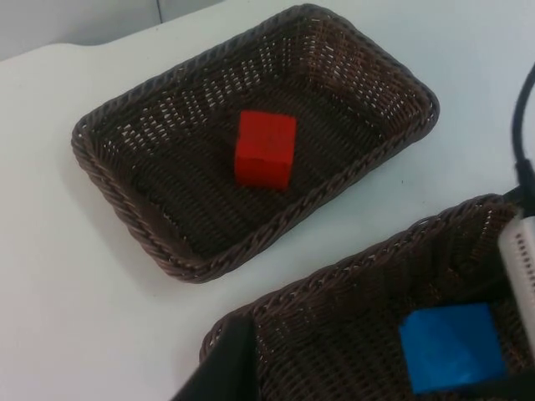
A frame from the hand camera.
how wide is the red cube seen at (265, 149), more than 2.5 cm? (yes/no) Yes
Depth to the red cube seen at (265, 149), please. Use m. It's about 0.433 m away.
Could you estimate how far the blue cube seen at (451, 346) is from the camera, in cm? It's about 35.4 cm away.
